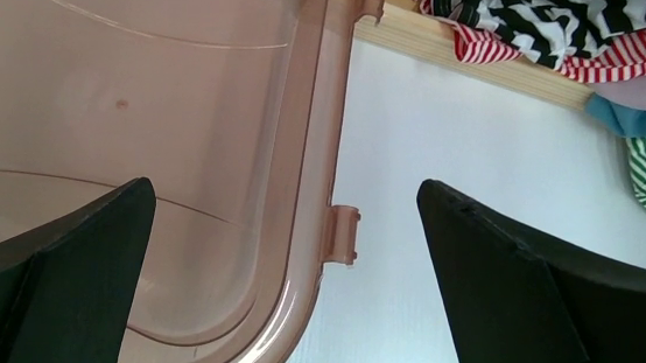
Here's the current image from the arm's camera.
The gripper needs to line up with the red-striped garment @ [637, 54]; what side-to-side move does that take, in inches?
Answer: Right 12.7 inches
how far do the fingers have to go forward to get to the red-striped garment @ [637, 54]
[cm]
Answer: 25.3 centimeters
